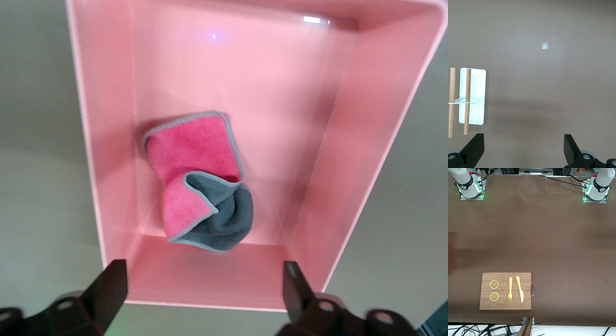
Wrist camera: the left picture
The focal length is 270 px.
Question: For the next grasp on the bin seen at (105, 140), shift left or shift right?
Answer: left

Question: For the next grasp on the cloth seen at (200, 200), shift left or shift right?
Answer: left

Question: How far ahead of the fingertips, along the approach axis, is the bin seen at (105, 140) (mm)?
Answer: 84

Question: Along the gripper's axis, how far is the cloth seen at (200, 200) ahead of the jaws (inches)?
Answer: 6.0

